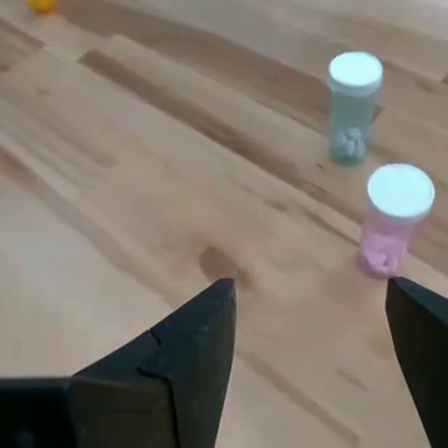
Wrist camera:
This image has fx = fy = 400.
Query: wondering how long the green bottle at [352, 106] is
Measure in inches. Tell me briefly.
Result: Probably 2.6 inches.
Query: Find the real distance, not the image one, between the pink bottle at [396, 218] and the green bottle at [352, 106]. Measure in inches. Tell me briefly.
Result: About 3.0 inches.
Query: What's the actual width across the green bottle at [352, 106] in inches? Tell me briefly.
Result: Best guess: 0.9 inches.
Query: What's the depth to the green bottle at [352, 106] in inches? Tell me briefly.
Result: Around 8.1 inches.
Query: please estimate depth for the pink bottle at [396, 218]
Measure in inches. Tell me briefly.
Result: The camera is 6.1 inches from the pink bottle at [396, 218].
